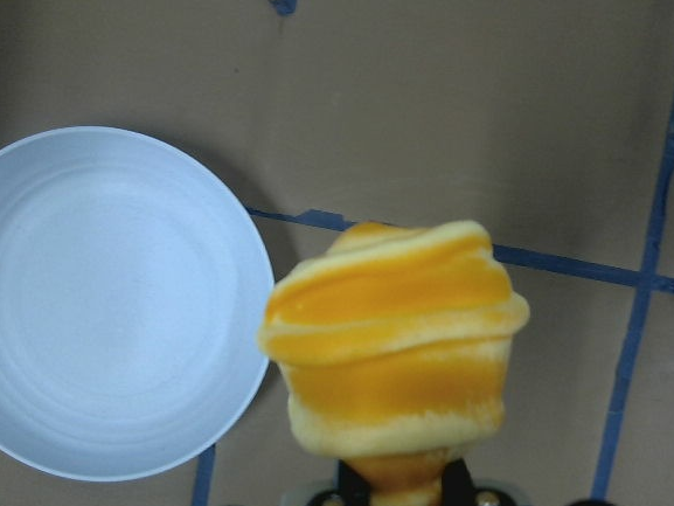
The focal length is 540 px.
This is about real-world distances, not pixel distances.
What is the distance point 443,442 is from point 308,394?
0.03 m

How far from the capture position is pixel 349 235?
142 millimetres

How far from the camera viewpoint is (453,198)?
32.7 cm

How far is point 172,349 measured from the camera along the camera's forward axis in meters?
0.33

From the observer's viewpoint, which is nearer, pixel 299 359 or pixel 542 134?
pixel 299 359

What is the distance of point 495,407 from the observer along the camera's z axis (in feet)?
0.40

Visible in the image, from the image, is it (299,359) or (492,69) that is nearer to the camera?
(299,359)

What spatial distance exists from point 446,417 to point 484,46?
0.27 meters

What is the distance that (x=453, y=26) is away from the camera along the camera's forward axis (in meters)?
0.32

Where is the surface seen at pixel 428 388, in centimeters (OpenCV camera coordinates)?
(2.0, 3.0, 11.9)

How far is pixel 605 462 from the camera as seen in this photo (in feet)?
1.10

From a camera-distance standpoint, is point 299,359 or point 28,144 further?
point 28,144

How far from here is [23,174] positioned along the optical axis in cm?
31.5

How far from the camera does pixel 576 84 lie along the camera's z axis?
1.059 feet

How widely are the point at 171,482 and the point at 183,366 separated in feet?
0.25

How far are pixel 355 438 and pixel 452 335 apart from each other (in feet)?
0.10

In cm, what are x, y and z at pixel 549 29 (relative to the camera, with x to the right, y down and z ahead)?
(12.6, -13.3, 32.1)

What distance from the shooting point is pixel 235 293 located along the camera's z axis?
328 millimetres

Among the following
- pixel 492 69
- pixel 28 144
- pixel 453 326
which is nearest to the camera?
pixel 453 326

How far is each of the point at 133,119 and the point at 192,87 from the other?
4.0 centimetres

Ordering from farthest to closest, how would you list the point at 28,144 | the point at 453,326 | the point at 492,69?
the point at 492,69 > the point at 28,144 > the point at 453,326

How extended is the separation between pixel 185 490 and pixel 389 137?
0.25m

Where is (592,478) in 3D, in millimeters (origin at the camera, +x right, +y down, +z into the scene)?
(162, 143, 336)
